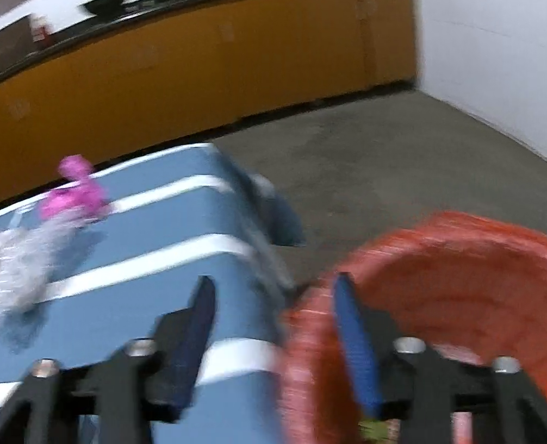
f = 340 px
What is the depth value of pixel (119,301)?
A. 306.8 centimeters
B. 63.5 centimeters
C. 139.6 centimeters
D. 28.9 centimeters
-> D.
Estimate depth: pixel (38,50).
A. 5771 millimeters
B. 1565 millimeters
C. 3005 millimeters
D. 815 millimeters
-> B.
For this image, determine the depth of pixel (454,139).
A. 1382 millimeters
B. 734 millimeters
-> A.
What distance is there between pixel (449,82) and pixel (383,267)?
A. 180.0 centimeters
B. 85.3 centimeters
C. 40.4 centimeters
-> A.
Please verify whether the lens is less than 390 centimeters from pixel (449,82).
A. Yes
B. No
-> A.
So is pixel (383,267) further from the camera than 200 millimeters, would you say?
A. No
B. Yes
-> B.
